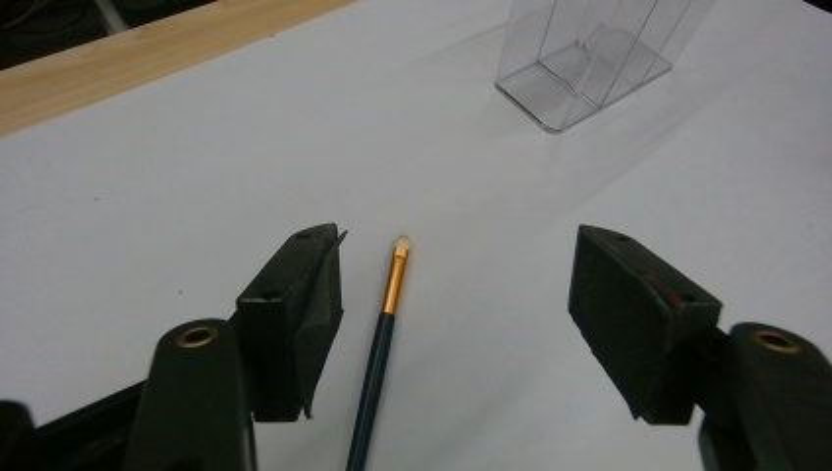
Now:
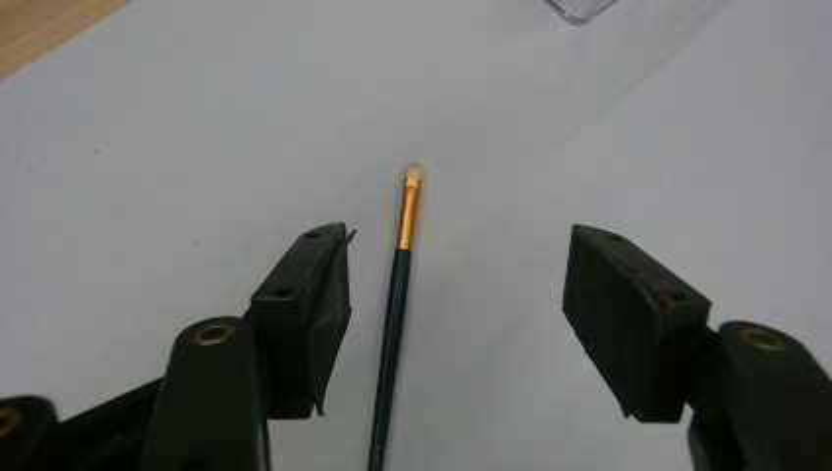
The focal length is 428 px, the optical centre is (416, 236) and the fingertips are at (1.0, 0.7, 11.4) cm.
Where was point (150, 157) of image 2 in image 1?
[147, 209]
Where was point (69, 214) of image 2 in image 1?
[54, 255]
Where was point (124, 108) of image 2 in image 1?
[131, 164]
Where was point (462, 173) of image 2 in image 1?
[447, 249]
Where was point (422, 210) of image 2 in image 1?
[409, 279]
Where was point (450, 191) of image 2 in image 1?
[435, 264]
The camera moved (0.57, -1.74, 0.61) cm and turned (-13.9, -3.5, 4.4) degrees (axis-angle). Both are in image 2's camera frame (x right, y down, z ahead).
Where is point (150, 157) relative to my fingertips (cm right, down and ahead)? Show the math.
Match in image 1: (147, 209)
Lens distortion: small
Corrected for the turn = (147, 209) rotated by (13.9, 3.5, -4.4) degrees = (167, 124)
Parallax in y = 124 − 157 = -33 px
Pixels from centre = 124 − 236 = -112 px
Depth = (focal length × move down − pixels from centre × move ahead) ÷ parallax = (428 × (-1.74) − (-112) × 0.61) ÷ (-33) = (-744.72 − (-68.32)) ÷ (-33) = -676.4 ÷ (-33) = 20.5 cm
Right of the camera ≈ -12.9 cm
Down from the camera ≈ -3.8 cm
Offset = (right, down, depth) − fingertips = (-12.9, -3.8, 20.5) − (1.0, 0.7, 11.4) = (-13.9, -4.5, 9.1) cm
Would the fingertips close on that exact spot? no
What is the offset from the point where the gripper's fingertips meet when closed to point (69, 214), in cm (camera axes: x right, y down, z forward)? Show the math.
Match in image 1: (54, 255)
Lens distortion: small
Corrected for the turn = (54, 255) rotated by (13.9, 3.5, -4.4) degrees = (92, 178)
Parallax in y = 178 − 214 = -36 px
Pixels from centre = 178 − 236 = -58 px
Depth = (focal length × move down − pixels from centre × move ahead) ÷ parallax = (428 × (-1.74) − (-58) × 0.61) ÷ (-36) = (-744.72 − (-35.38)) ÷ (-36) = -709.34 ÷ (-36) = 19.7 cm
Right of the camera ≈ -16.2 cm
Down from the camera ≈ -1.0 cm
Offset = (right, down, depth) − fingertips = (-16.2, -1.0, 19.7) − (1.0, 0.7, 11.4) = (-17.2, -1.7, 8.3) cm
Would the fingertips close on that exact spot? no
